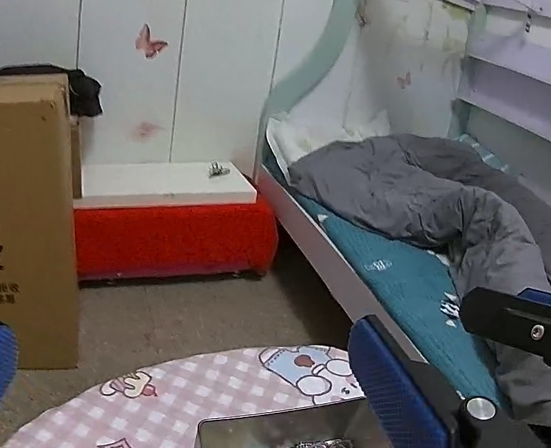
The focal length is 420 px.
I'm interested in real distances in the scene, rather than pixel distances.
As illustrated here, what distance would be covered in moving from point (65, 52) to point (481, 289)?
5.162 ft

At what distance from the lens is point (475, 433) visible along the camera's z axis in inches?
2.76

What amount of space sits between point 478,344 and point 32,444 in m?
0.966

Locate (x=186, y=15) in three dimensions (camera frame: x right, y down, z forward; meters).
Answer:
(-0.308, -0.784, 1.441)

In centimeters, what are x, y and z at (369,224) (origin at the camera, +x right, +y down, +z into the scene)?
(30.6, 0.3, 135.9)

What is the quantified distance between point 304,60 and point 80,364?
1448mm

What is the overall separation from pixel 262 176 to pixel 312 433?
1.515 metres

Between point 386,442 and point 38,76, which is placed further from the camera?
point 38,76

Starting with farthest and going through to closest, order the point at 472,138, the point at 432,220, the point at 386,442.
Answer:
1. the point at 472,138
2. the point at 432,220
3. the point at 386,442

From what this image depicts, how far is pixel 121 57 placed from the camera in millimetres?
1422

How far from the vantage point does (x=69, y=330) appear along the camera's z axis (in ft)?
3.616

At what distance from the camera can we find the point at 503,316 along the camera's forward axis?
0.470 ft

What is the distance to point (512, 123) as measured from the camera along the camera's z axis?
1.864 metres

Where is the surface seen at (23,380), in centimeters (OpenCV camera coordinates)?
(-72.5, 48.7, 104.8)

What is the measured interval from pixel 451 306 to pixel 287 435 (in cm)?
88.7

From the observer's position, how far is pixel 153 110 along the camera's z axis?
1575 mm

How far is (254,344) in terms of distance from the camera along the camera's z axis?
142.7 cm

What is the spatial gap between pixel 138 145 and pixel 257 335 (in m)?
0.868

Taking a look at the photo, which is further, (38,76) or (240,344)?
(240,344)

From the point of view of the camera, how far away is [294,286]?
1.760 m

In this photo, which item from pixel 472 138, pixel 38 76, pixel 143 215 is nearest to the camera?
pixel 38 76

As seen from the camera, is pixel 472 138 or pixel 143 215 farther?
pixel 472 138

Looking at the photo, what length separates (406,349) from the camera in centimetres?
97.1
